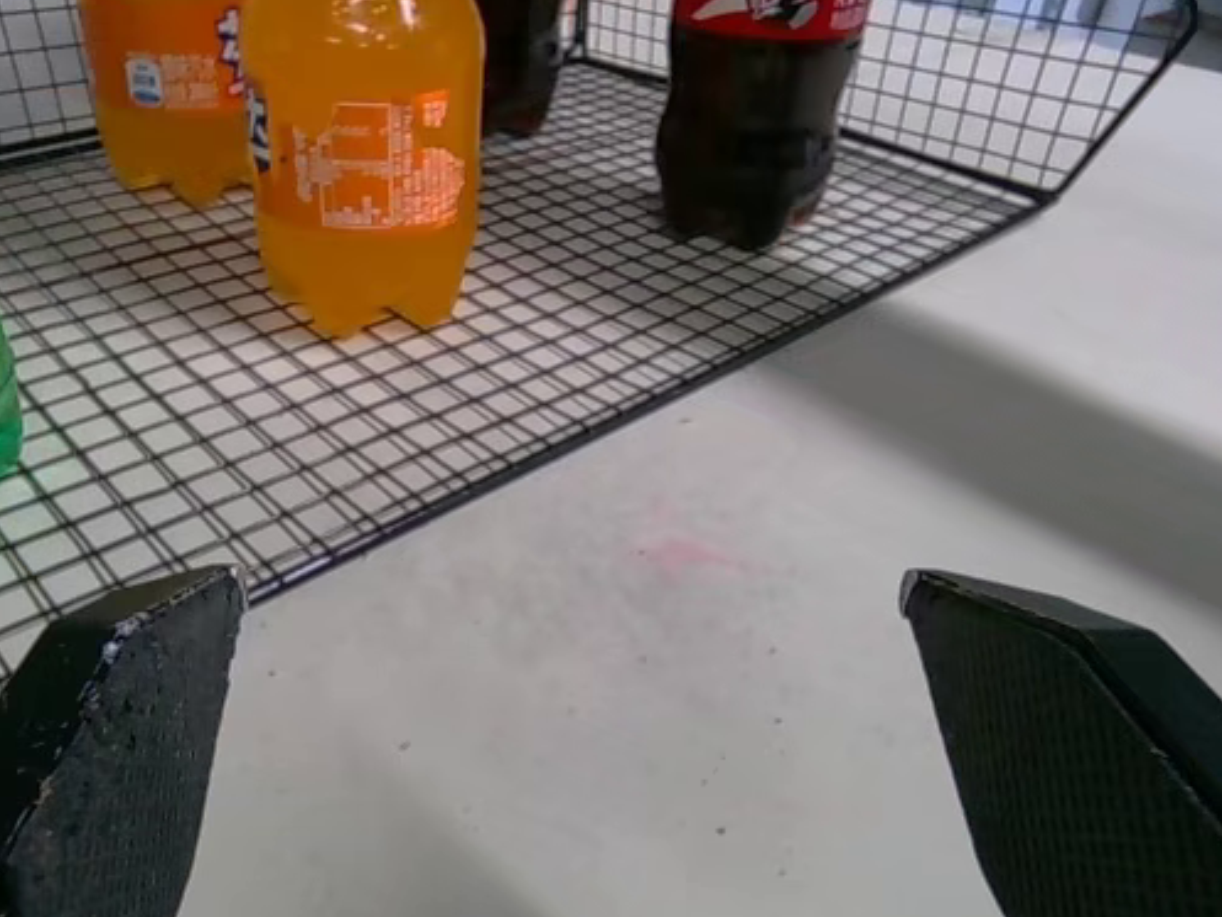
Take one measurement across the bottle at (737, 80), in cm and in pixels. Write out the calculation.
Physical size ~ 5.2 cm
Endpoints: (672, 73), (838, 93)
Size in pixels = sqrt((838 - 672)**2 + (93 - 73)**2) = 167 px
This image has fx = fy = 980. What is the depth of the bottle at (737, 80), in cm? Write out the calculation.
Distance from the camera = focal length * physical size / size in pixels = 980 * 5.2 / 167 = 30.5 cm
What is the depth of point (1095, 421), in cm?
25.6
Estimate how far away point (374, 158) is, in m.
0.24
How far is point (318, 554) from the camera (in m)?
0.20
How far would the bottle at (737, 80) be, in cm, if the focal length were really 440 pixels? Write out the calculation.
Distance from the camera = focal length * physical size / size in pixels = 440 * 5.2 / 167 = 13.7 cm
